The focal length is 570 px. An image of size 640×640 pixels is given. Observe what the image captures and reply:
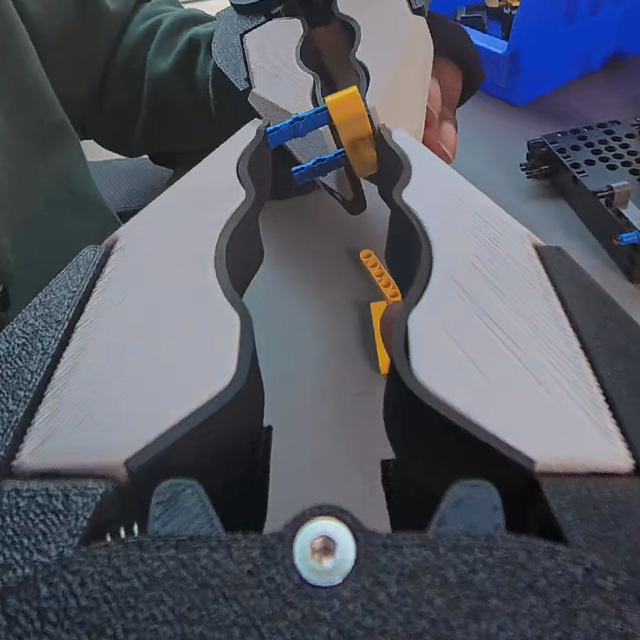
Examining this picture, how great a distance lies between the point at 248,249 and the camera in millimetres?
103

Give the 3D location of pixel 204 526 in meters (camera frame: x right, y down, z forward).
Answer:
(-0.011, 0.019, 0.064)

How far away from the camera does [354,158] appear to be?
0.142 meters

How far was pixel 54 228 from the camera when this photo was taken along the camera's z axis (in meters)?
0.300

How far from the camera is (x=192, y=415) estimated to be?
0.072 meters

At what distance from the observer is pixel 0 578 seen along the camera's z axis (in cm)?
6.1

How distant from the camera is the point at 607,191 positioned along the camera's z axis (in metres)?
0.259

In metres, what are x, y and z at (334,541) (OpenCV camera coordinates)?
(0.001, 0.019, 0.060)

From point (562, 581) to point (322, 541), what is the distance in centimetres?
2.1

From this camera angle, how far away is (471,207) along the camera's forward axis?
10.1 cm

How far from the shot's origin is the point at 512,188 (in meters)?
0.331

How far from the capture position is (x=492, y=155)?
0.354m

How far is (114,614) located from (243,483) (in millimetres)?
192

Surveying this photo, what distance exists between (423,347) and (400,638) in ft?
0.113

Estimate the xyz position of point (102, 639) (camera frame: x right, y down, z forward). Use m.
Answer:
(-0.017, 0.024, 0.054)
